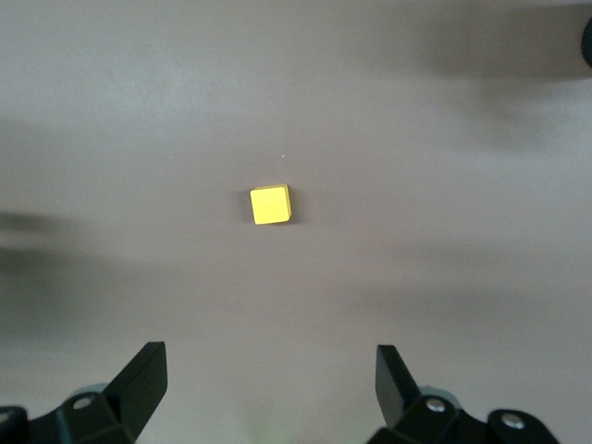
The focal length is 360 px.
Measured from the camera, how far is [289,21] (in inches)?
19.84

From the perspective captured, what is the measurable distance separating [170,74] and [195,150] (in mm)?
115

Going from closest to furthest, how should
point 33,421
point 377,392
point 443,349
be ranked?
point 33,421 → point 377,392 → point 443,349

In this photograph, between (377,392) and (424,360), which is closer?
(377,392)

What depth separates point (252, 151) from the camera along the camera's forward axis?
544 millimetres

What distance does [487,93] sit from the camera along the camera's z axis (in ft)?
1.675

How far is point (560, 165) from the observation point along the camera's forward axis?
52.6 centimetres

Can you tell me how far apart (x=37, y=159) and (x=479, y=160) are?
0.684m

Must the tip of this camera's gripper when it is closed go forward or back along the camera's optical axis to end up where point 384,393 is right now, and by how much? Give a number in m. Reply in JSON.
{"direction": "back", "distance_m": 0.032}

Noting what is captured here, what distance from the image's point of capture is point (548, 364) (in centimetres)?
59.1

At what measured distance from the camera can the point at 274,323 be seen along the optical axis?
1.966 feet

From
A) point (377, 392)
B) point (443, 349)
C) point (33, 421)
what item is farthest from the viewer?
point (443, 349)

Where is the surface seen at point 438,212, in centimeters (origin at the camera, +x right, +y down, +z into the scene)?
(21.6, -1.7, 54.8)

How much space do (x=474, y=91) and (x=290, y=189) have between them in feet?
0.990

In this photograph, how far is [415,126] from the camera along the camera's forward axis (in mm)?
525

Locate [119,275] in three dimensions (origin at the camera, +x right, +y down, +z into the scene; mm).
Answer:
(-298, 86, 595)

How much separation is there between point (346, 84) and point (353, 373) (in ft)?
1.536

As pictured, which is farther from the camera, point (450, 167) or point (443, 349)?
point (443, 349)

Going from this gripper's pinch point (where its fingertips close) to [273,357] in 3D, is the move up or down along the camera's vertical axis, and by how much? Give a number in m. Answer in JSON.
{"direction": "down", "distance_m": 0.170}

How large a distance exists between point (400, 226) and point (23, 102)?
2.005ft

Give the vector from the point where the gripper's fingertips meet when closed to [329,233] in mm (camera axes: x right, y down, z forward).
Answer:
(60, -44, 400)

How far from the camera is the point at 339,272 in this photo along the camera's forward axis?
57.6 centimetres

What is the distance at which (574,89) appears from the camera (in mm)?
503

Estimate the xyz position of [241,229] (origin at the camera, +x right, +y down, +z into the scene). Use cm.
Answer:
(-9.0, 1.0, 56.9)

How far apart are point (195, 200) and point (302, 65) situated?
260 mm

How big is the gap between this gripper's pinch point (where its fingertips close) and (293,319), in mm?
444

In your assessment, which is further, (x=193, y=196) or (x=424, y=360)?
(x=424, y=360)
